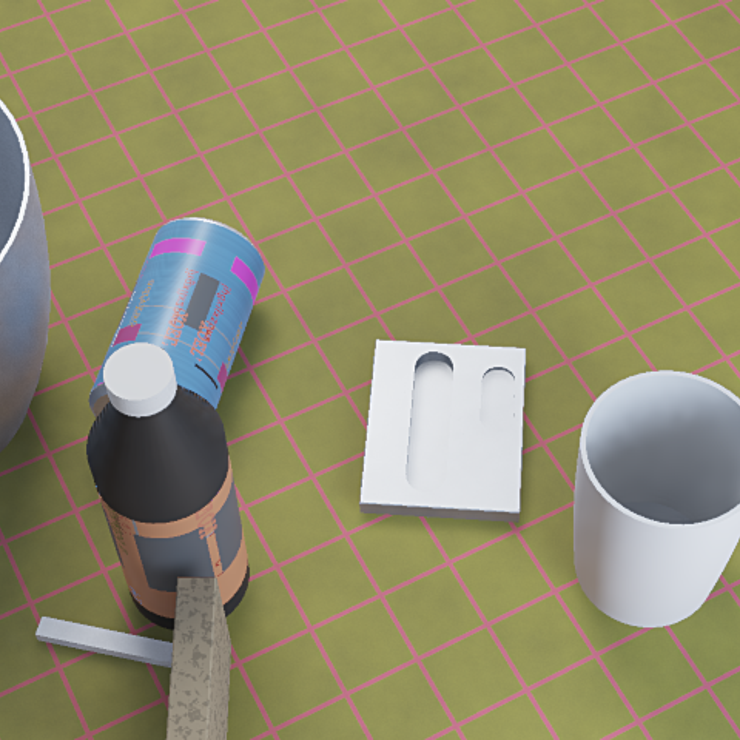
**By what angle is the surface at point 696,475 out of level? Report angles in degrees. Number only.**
86

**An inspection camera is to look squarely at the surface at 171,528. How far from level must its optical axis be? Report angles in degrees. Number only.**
0

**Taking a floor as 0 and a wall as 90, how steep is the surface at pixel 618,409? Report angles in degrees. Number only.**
89

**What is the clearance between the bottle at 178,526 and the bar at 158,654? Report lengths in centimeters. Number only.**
1

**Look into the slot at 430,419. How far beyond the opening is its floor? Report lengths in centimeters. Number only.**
1

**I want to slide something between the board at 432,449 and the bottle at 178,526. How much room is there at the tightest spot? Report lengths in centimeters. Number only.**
7

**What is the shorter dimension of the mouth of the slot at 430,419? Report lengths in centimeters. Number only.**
2

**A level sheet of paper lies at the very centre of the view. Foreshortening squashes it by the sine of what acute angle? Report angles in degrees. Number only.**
56

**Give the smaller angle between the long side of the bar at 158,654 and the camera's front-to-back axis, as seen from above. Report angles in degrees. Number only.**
75

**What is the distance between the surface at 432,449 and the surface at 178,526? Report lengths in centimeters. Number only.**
19

